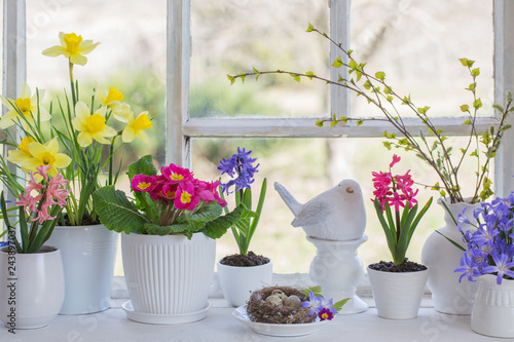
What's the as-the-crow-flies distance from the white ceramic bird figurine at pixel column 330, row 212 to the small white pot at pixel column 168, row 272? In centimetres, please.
about 27.7cm
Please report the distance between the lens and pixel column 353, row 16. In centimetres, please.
about 152.5cm
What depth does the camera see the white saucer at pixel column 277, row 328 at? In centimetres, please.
about 127.7cm
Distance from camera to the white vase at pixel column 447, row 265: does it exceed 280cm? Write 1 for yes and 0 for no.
0
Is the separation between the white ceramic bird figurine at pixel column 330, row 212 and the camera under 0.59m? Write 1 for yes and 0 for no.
0
